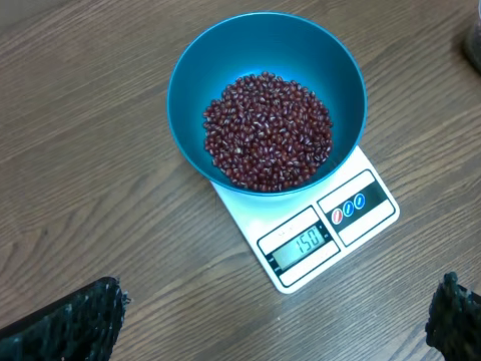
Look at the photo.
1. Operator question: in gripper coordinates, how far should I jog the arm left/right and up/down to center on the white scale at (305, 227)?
Right by 2.3 cm / down by 11.4 cm
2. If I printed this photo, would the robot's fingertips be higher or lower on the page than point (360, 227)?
Lower
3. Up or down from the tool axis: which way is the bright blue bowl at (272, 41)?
Up
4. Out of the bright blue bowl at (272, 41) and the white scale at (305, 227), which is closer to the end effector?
The white scale
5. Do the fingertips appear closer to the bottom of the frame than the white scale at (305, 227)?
Yes
